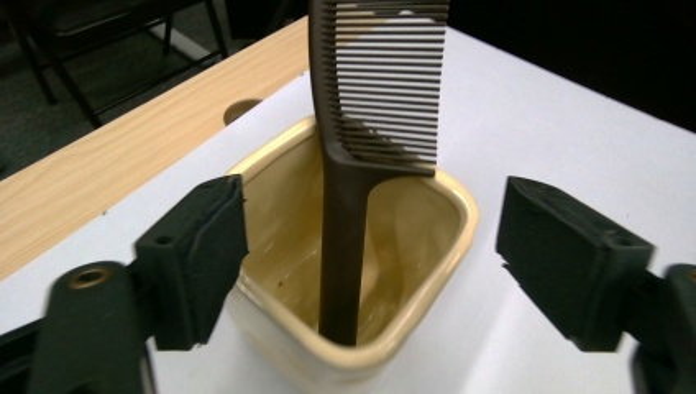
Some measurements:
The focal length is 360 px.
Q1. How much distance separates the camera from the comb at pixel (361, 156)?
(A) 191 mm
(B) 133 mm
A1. B

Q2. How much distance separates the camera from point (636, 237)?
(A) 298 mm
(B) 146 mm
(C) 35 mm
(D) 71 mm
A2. D

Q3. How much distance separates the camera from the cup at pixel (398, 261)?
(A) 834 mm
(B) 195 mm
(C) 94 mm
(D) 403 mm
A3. B

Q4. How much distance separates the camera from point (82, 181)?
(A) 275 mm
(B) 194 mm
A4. A

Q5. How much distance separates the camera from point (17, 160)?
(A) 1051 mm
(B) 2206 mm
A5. A

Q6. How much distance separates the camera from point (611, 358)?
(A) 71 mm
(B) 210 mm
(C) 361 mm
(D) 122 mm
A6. B

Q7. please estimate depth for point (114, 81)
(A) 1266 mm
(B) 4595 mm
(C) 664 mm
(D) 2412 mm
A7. A

